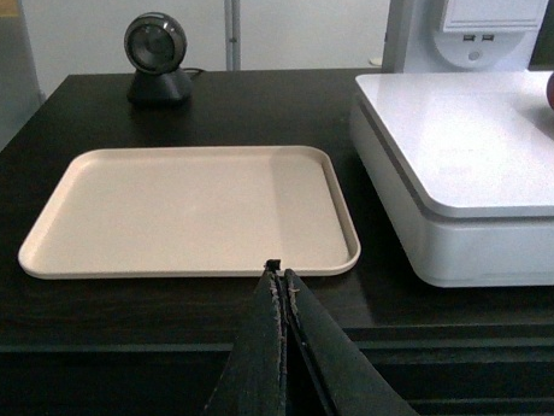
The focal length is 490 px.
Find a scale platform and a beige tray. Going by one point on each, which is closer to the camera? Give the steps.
Scale platform: at (467, 212), depth: about 34.0 cm
Beige tray: at (178, 210), depth: about 49.5 cm
Depths: 34.0 < 49.5
Closer: scale platform
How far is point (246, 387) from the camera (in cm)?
6.8
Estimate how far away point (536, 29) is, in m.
0.590
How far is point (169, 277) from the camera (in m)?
0.412
